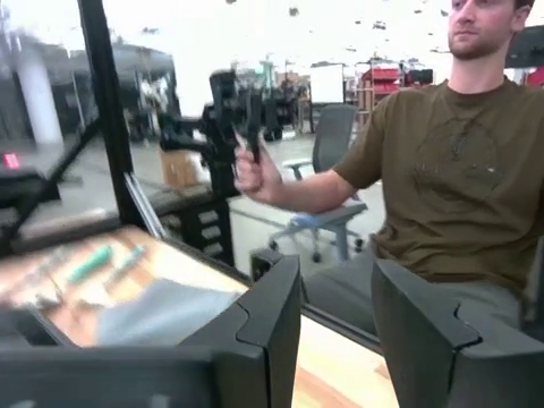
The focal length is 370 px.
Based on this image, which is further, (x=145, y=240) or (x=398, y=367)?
(x=145, y=240)

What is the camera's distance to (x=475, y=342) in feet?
0.18

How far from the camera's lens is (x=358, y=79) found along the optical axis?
406.4cm

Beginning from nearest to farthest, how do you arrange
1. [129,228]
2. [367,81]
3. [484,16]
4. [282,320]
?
[282,320] < [484,16] < [129,228] < [367,81]

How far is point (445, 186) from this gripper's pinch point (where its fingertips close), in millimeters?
567

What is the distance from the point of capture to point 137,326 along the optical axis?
431mm

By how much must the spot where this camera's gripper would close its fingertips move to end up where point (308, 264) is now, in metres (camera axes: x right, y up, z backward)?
(0.194, -0.327, -1.985)

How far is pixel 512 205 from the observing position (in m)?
0.55

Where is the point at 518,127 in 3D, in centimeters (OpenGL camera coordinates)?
(38.7, 12.1, -54.3)

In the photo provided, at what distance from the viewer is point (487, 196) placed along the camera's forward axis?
0.56 meters

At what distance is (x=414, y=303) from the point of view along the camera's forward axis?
0.239 feet

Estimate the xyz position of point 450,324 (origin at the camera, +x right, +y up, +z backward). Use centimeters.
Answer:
(3.2, -2.2, -6.3)

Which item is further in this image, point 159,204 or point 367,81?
point 367,81

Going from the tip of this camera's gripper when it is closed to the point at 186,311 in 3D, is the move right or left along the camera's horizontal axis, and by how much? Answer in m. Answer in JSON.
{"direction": "left", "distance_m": 0.121}

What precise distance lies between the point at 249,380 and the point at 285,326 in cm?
2.8

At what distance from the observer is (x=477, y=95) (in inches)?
22.65

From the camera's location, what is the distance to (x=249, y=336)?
6.2cm

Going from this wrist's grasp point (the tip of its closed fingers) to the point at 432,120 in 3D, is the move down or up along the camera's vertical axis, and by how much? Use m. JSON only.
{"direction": "up", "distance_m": 0.166}

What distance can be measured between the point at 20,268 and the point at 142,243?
18.6 centimetres

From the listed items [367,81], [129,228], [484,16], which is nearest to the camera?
[484,16]

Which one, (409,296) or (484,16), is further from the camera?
(484,16)

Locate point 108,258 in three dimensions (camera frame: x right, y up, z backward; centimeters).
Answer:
(-27.7, -9.4, -64.7)

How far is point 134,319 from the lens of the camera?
44.9 cm

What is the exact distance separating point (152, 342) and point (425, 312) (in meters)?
0.41

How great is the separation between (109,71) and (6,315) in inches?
18.22

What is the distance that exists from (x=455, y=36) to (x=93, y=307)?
668mm

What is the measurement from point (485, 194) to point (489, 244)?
0.09m
